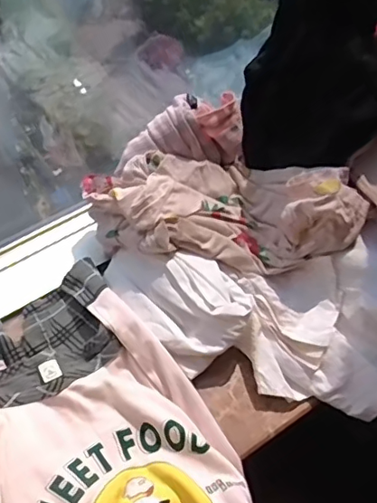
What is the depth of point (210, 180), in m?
0.599
